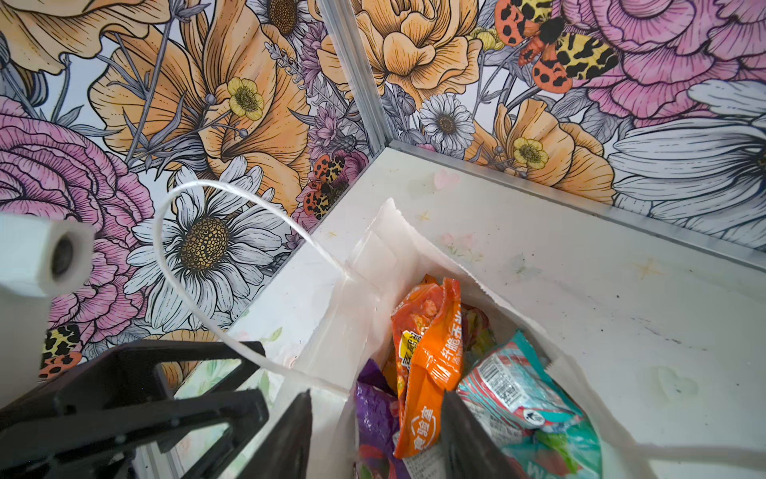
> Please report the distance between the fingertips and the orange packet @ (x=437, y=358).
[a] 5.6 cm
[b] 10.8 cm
b
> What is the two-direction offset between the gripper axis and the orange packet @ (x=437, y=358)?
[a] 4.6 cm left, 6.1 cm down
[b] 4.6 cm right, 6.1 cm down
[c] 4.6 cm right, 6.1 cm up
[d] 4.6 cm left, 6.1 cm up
b
